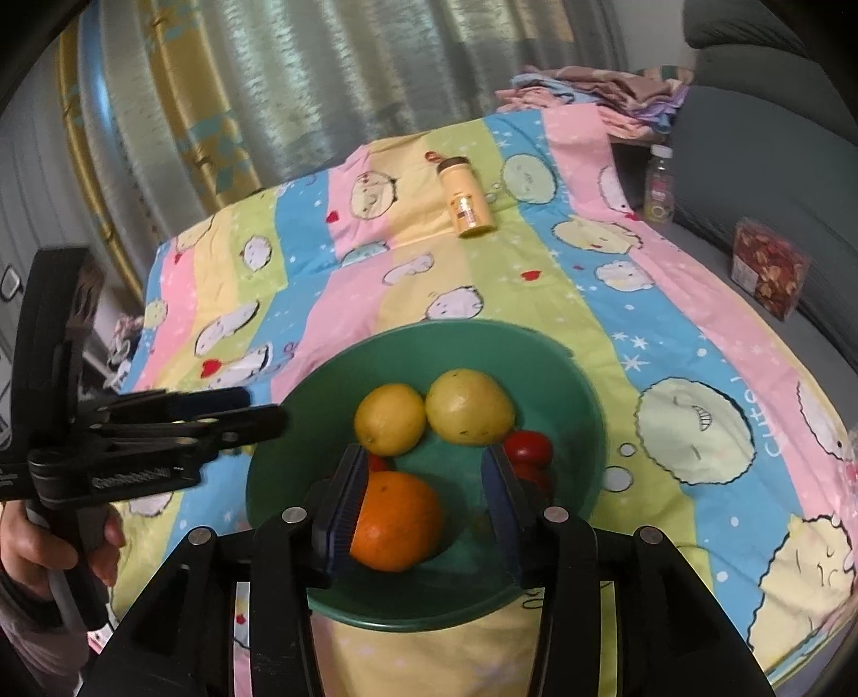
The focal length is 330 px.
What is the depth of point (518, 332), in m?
0.216
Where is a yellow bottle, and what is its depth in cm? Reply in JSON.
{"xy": [463, 201], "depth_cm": 49.8}
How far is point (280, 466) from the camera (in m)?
0.202
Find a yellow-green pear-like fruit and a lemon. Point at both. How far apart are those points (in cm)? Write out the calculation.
Yellow-green pear-like fruit: at (469, 407), depth ≈ 22.1 cm
Lemon: at (388, 419), depth ≈ 23.2 cm
Gap across the image ≈ 5.7 cm
Depth gap = 23.2 - 22.1 = 1.1 cm
Total distance = sqrt(gap across the image^2 + depth gap^2) = sqrt(5.7^2 + 1.1^2) = 5.8 cm
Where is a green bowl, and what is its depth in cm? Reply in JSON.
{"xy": [568, 386], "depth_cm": 18.2}
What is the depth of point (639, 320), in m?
0.300
